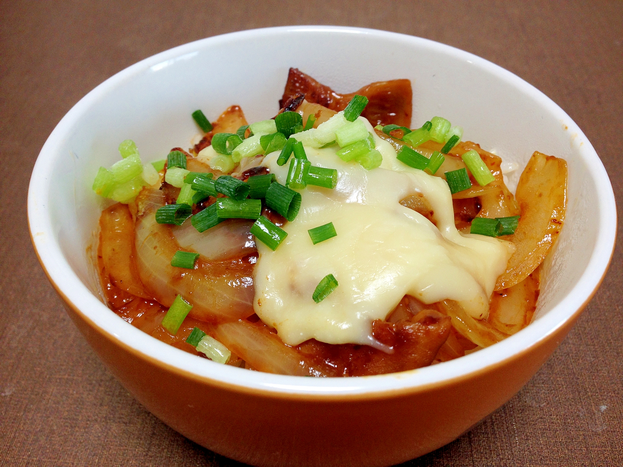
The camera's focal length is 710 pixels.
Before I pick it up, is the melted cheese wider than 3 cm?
yes
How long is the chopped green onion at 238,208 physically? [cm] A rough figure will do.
1 cm
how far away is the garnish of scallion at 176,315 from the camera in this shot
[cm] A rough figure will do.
18 cm
